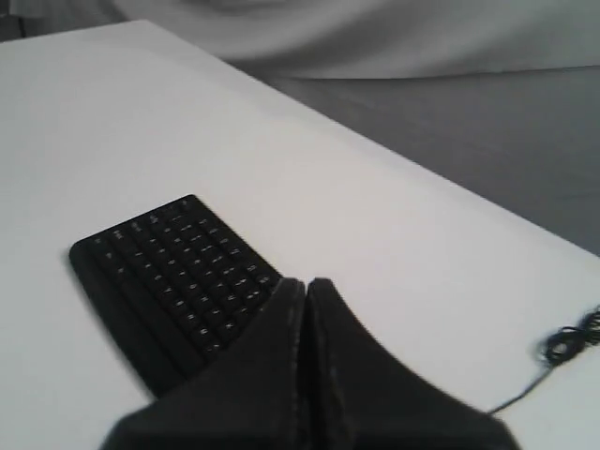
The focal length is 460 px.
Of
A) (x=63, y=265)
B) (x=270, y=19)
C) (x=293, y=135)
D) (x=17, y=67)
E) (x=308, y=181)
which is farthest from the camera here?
(x=270, y=19)

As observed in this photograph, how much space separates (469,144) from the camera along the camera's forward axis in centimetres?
101.4

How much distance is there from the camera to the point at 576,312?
19.06 inches

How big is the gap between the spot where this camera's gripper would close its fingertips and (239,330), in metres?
0.289

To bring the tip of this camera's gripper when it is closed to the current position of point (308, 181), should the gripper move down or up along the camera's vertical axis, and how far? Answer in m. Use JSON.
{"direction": "up", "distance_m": 0.066}

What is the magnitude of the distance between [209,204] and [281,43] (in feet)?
2.709

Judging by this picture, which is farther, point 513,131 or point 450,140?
point 450,140

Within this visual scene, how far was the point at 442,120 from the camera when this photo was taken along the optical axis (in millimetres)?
1036

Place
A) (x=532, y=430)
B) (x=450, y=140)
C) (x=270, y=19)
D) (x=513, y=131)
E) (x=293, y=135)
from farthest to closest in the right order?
1. (x=270, y=19)
2. (x=450, y=140)
3. (x=513, y=131)
4. (x=293, y=135)
5. (x=532, y=430)

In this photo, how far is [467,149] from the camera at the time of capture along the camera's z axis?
1.023m

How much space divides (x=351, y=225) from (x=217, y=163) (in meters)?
0.206

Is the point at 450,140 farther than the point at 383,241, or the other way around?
the point at 450,140

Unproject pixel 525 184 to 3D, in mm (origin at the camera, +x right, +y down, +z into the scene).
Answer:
(465, -44, 958)

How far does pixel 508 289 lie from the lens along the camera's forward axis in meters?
0.500

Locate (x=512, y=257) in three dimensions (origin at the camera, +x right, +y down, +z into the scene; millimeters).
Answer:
(248, 60, 543)

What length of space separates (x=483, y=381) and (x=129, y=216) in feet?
1.304

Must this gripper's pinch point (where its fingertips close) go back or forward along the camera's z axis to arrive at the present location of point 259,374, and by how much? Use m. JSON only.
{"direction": "back", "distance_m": 0.049}

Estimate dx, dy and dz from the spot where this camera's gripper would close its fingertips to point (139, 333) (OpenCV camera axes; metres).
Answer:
(-0.136, 0.073, 0.268)

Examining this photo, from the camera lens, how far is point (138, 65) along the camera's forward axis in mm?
858

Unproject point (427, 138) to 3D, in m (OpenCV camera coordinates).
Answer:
(0.298, -0.158, 1.085)

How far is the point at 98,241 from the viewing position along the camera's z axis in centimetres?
46.2

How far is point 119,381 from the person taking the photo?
14.58 inches

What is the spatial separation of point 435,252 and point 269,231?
7.60 inches

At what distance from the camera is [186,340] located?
383mm

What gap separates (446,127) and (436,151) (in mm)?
68

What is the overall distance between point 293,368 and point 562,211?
995 millimetres

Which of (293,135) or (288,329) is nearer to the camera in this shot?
(288,329)
